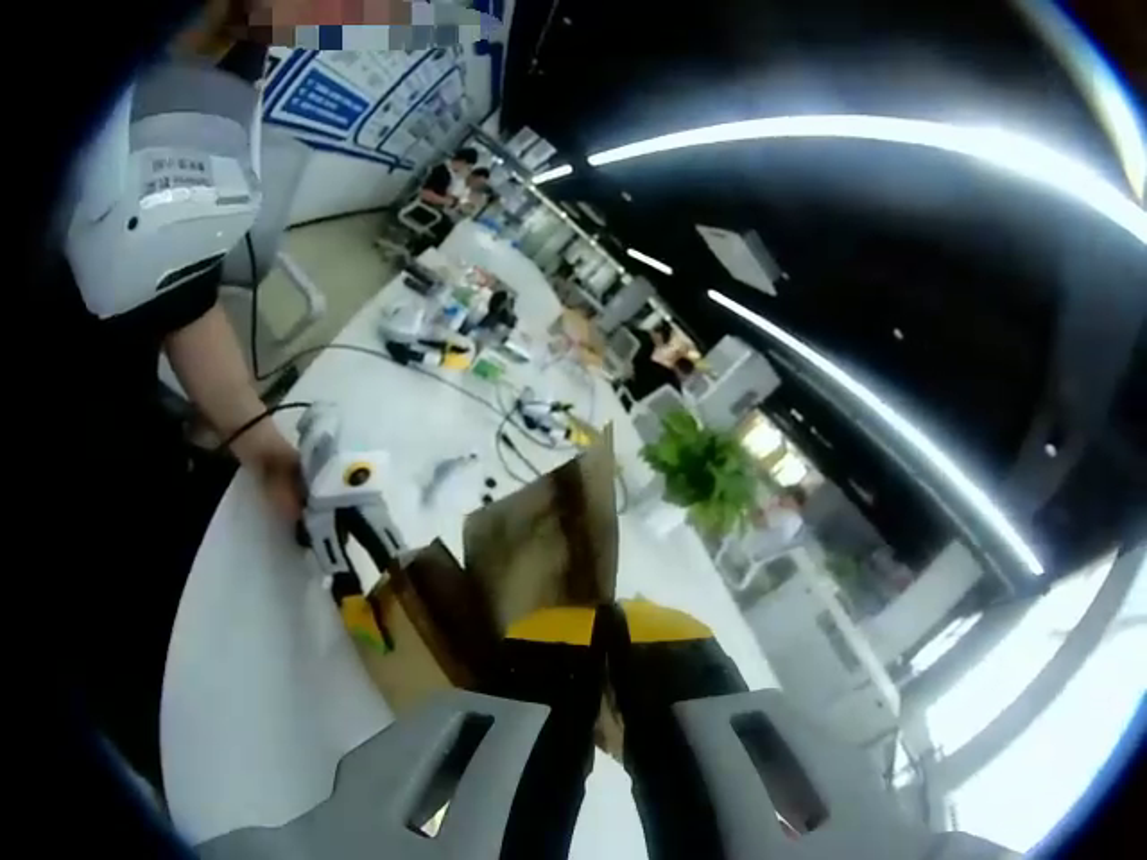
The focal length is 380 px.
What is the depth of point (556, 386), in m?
1.246
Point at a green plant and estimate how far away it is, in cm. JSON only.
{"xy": [707, 466], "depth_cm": 87.9}
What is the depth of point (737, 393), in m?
5.512
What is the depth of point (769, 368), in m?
5.386
